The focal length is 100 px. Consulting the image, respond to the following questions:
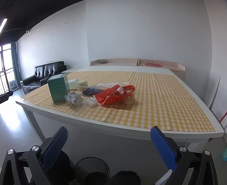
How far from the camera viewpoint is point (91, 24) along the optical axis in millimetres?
1774

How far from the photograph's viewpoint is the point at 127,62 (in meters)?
1.86

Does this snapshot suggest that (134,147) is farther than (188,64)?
No

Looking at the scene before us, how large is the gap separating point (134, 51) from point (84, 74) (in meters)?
1.22

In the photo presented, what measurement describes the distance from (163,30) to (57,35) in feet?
9.12

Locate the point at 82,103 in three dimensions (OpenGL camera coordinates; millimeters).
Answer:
(-132, -47, -418)

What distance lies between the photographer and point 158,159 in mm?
806

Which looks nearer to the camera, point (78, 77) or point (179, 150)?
point (179, 150)

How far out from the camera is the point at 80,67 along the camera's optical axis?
2540 mm

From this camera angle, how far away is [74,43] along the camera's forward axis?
2.32 meters

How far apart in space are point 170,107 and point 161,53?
1.64 m

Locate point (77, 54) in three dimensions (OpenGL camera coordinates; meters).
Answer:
(-0.924, 1.008, -2.428)

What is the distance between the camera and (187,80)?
164.9 cm

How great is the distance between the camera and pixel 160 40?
5.082 ft

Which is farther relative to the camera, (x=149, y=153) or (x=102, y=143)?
(x=102, y=143)

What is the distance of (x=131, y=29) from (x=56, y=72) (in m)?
2.15

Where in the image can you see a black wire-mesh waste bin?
(91,172)

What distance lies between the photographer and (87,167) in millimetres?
661
